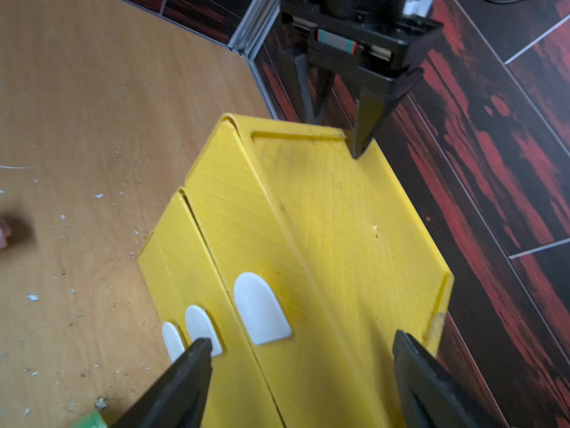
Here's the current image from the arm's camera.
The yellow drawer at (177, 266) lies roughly 5.6 in from the fingertips.
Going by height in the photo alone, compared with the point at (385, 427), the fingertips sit higher.
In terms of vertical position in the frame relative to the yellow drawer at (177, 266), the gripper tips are further down.
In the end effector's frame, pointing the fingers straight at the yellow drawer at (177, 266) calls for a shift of 3.9 in to the left and 1.5 in down.
